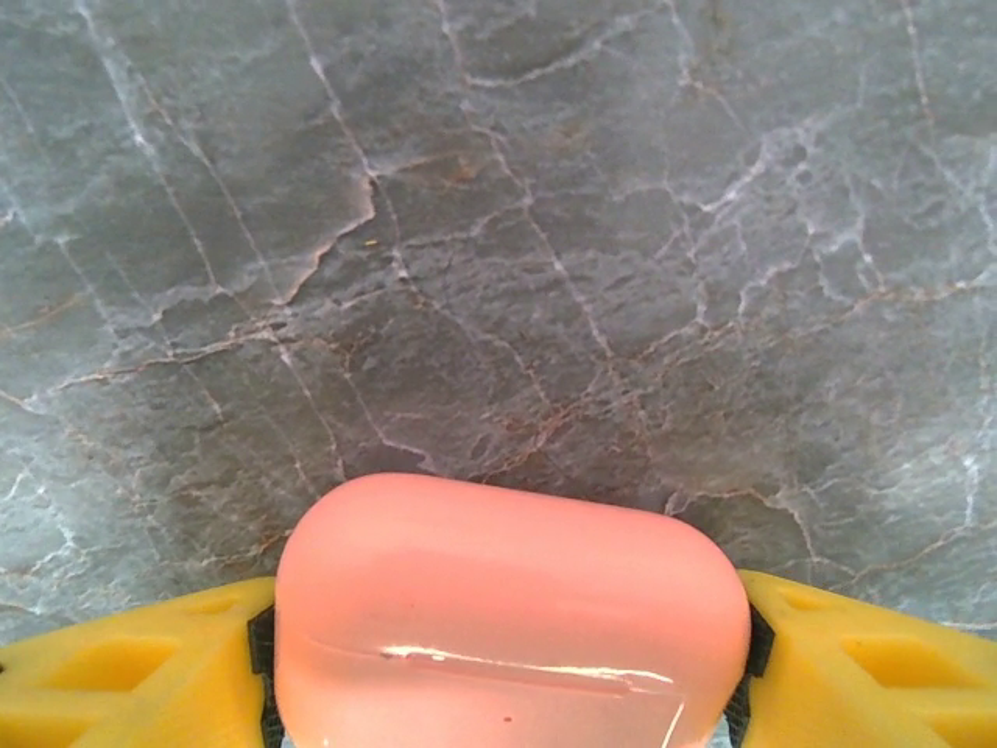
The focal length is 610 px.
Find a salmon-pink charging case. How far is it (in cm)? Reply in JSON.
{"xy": [455, 614], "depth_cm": 7.0}
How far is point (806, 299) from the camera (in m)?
0.076
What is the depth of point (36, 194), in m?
0.069
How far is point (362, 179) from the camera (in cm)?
6.9
